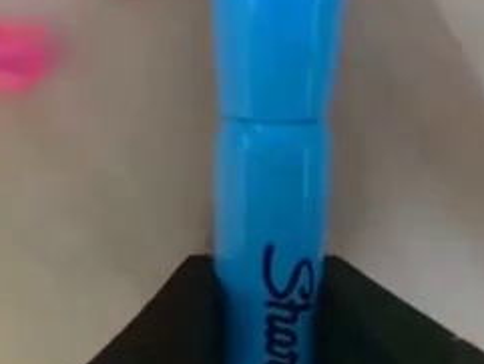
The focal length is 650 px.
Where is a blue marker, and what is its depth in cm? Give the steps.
Location: (276, 113)
Edge pixels: (215, 213), (327, 215)
Size in the image = sqrt((327 - 215)^2 + (215 - 213)^2) = 112 px
True size: about 1.6 cm
Depth = focal length * true size / size in the image = 650 * 1.6 / 112 = 9.3 cm
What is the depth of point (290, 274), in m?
0.089
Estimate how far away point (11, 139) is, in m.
0.105
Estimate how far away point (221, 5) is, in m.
0.087
